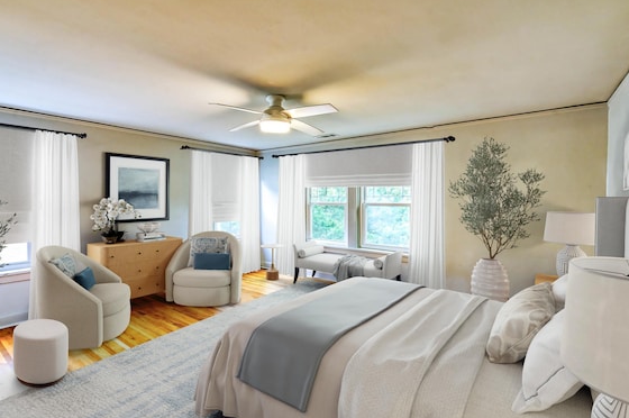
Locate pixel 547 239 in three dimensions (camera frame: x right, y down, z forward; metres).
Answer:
(2.19, 0.29, 3.19)

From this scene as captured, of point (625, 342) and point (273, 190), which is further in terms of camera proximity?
point (273, 190)

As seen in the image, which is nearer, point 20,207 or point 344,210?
point 20,207

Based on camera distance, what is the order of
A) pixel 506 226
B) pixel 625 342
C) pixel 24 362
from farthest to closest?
pixel 506 226
pixel 24 362
pixel 625 342

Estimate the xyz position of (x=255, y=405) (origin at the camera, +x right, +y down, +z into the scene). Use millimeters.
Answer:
(-343, 1119, 1866)

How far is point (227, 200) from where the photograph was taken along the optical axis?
589 centimetres

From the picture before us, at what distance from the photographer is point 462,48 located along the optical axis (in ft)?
6.91

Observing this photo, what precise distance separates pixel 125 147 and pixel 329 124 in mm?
2950

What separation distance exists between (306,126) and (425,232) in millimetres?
2448

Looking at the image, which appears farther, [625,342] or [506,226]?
[506,226]

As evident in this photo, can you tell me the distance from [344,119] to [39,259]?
357 cm

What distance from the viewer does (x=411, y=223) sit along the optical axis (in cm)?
475

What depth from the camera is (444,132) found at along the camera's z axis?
14.5 ft

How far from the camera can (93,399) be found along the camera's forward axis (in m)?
2.27

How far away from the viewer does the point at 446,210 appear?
4468mm

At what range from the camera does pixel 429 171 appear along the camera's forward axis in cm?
454

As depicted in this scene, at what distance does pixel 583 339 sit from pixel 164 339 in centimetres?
340

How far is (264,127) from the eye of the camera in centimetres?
288

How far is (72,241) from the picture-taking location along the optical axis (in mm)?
3947

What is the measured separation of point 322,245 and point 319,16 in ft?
14.5

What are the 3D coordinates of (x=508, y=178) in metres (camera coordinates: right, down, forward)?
(2.08, -0.34, 3.61)

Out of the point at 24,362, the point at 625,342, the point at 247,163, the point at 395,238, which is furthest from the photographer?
the point at 247,163

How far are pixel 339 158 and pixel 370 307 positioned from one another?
3.37 meters
